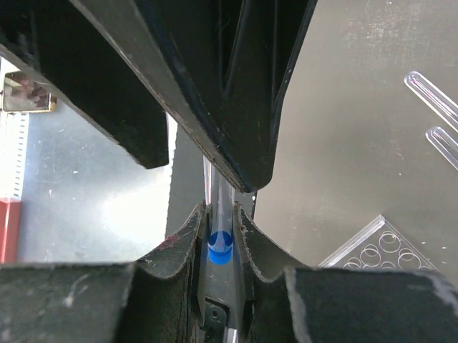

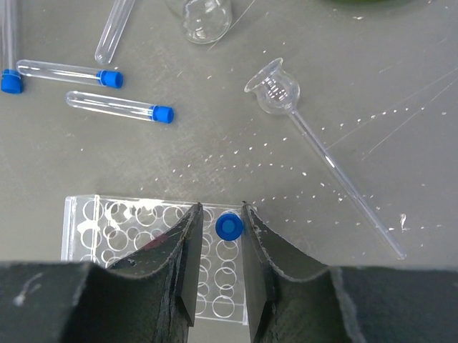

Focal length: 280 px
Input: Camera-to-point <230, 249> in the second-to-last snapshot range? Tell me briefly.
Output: 13.1 cm from the camera.
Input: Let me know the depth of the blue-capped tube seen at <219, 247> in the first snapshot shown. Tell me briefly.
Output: Maybe 13.0 cm.
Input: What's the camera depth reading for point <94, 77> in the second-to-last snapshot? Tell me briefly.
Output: 9.7 cm, roughly.
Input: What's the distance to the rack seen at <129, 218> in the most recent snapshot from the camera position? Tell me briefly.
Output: 22.3 cm from the camera.
